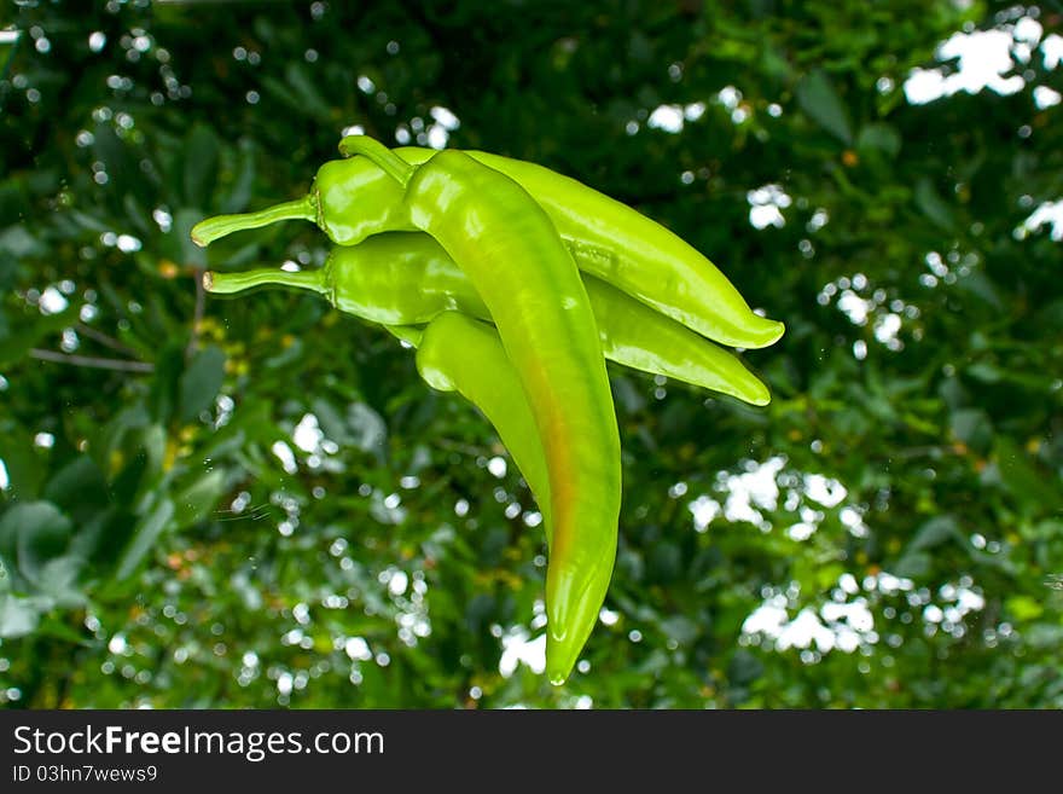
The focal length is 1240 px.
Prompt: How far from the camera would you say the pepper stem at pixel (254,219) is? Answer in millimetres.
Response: 370 millimetres

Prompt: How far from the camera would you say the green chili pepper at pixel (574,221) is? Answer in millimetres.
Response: 363 millimetres

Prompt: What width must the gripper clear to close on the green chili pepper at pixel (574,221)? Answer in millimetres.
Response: 28 millimetres

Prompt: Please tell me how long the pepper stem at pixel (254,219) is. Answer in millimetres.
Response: 38 millimetres

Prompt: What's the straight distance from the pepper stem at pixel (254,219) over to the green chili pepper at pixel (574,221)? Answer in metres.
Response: 0.10 metres

